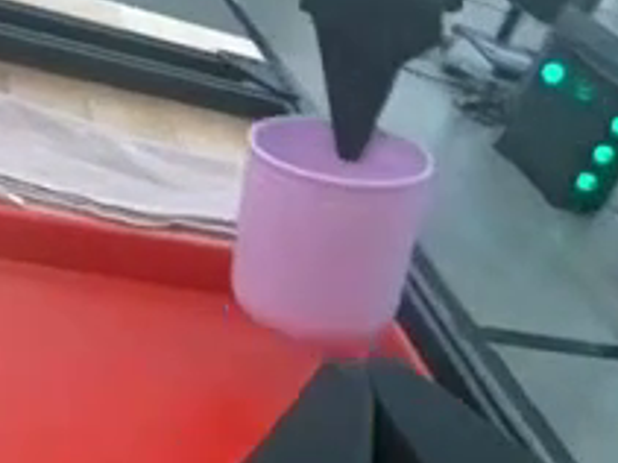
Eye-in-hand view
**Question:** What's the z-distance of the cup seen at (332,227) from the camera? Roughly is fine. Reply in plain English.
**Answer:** Its depth is about 42 cm.

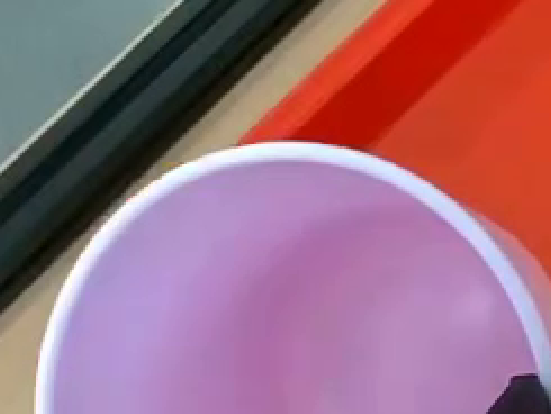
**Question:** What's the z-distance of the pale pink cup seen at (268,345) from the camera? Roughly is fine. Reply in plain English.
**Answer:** Its depth is about 15 cm.

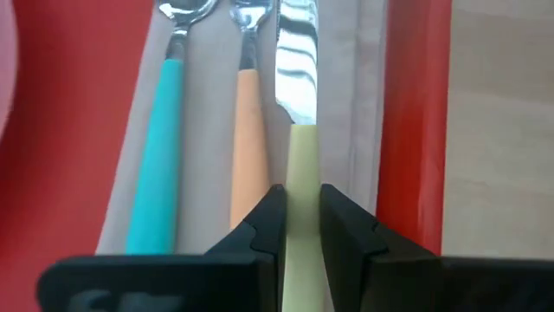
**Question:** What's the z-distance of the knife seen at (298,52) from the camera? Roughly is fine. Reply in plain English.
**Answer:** Its depth is about 13 cm.

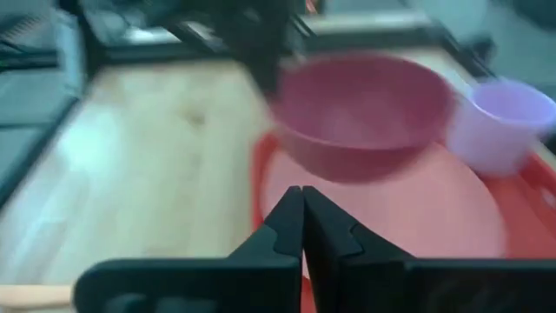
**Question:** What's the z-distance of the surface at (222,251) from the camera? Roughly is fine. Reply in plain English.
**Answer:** Its depth is about 29 cm.

